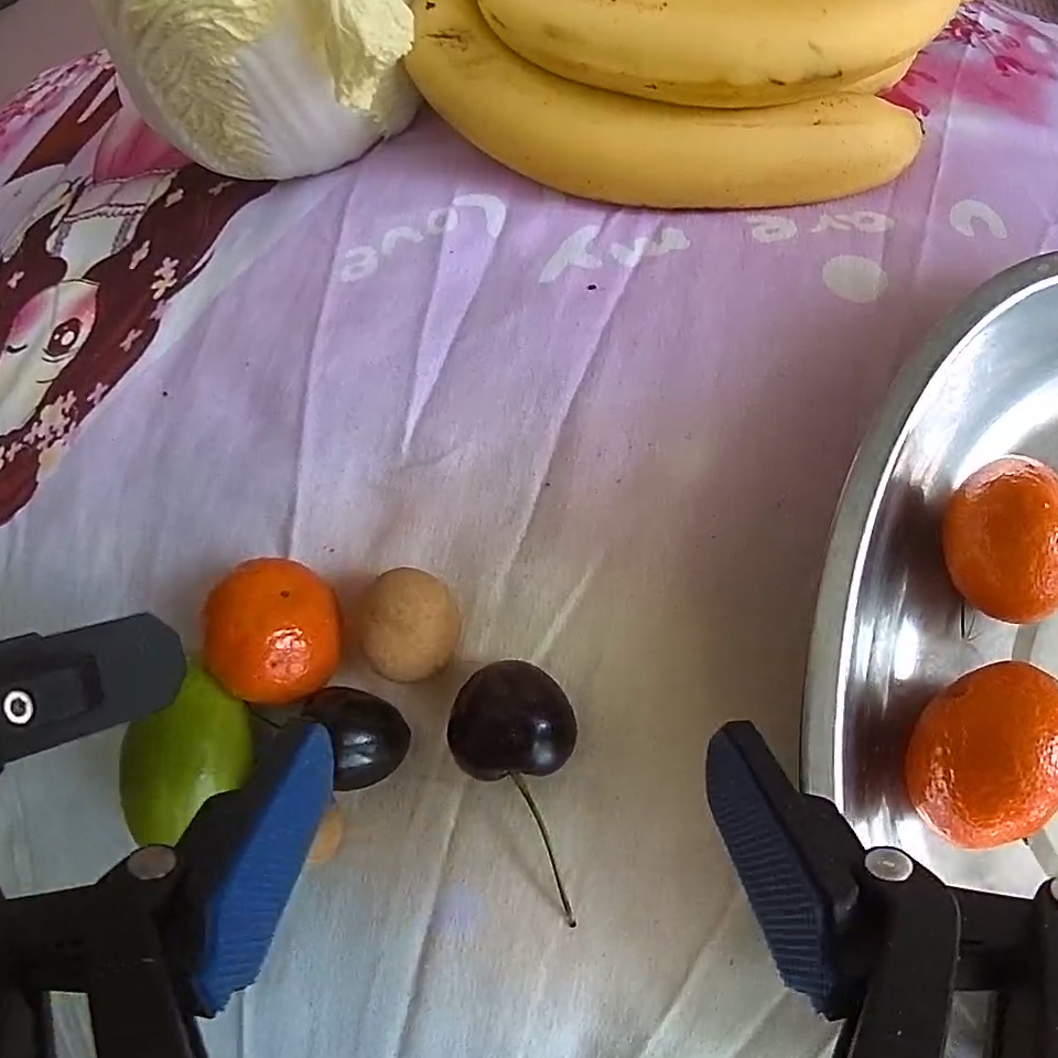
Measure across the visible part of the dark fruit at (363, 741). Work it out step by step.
Real span ≈ 2.4 cm
Edges: (340, 686), (381, 780)
Apparent span = sqrt((381 - 340)^2 + (780 - 686)^2) = 103 px
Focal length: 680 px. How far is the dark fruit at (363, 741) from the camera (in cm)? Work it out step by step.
Distance from the camera = focal length * real span / apparent span = 680 * 2.4 / 103 = 15.8 cm
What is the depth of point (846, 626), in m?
0.117
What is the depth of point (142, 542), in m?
0.196
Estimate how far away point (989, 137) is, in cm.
17.0
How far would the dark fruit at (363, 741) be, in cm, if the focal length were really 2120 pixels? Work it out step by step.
Distance from the camera = focal length * real span / apparent span = 2120 * 2.4 / 103 = 49.4 cm
